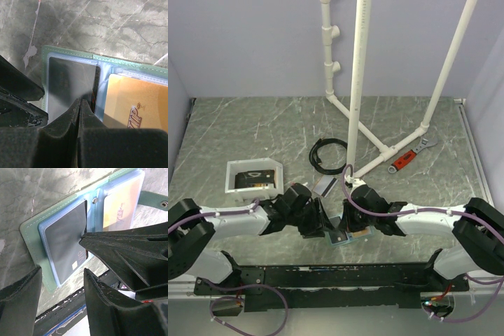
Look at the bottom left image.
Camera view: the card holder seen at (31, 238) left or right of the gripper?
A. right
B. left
B.
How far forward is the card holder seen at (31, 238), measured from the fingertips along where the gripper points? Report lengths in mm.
9 millimeters
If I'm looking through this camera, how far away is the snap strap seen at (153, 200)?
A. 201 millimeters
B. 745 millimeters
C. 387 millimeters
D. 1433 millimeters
A.
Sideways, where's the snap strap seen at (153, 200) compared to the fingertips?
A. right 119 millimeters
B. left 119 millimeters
A.
